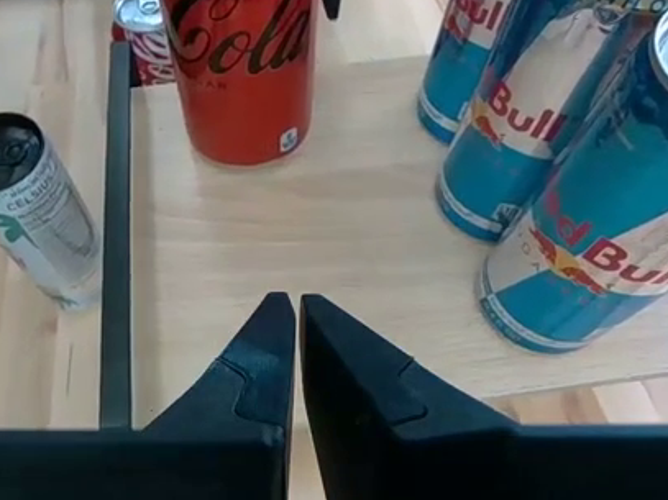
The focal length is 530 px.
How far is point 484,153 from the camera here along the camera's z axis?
0.219m

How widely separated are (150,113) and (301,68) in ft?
0.338

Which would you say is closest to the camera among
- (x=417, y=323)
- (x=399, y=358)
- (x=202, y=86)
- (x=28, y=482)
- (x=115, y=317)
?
(x=28, y=482)

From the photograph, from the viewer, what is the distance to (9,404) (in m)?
0.339

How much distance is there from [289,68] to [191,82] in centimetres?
4.3

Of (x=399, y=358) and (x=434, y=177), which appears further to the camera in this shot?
(x=434, y=177)

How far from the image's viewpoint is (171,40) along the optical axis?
0.207m

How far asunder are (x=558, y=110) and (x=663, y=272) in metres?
0.059

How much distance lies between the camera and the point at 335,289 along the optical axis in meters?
0.246

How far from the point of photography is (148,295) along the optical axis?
9.15 inches

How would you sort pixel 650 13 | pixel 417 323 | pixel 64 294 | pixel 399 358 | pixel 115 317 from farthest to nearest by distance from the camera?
1. pixel 64 294
2. pixel 417 323
3. pixel 115 317
4. pixel 650 13
5. pixel 399 358

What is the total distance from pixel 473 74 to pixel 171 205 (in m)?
0.153

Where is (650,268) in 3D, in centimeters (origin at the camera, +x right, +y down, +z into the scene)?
(9.0, 0.5, 16.7)

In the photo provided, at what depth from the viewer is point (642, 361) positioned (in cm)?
24.4

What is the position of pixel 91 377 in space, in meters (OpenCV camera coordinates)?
(-0.170, 0.090, 0.354)

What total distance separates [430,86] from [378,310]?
116 millimetres

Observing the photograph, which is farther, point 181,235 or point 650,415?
point 650,415

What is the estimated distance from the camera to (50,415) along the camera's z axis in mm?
339

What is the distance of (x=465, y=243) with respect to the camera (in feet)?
0.863

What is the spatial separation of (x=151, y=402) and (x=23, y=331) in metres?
0.214

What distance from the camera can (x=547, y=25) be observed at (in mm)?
167

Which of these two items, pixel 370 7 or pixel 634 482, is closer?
pixel 634 482

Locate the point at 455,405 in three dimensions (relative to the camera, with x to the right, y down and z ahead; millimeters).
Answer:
(14, 18, 66)
